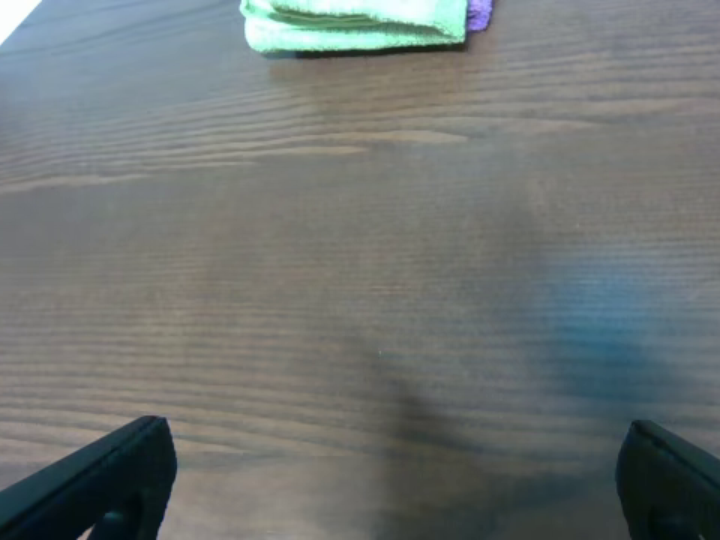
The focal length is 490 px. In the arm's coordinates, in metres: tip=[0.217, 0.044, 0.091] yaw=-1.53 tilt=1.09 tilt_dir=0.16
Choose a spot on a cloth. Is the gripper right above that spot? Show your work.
Cloth: at (291, 24)
Where the gripper would land: (446, 521)
Offset right in the image ≈ -0.089 m
Offset up in the image ≈ 0.318 m
Image right, in the arm's axes = (cos(yaw), sin(yaw)) = (cos(-1.53), sin(-1.53)) = (0.041, -0.999)
Image up, in the arm's axes = (-sin(yaw), cos(yaw)) = (0.999, 0.041)
Move = offset right × image right + offset up × image up = -0.089 × (0.041, -0.999) + 0.318 × (0.999, 0.041) = (0.314, 0.102) m
New position = tip + move = (0.217, 0.044) + (0.314, 0.102) = (0.531, 0.146) m
Distance to move = √(0.314² + 0.102²) = 0.330 m
Lined up (within 0.02 m)? 0.330 ≥ 0.02, so no
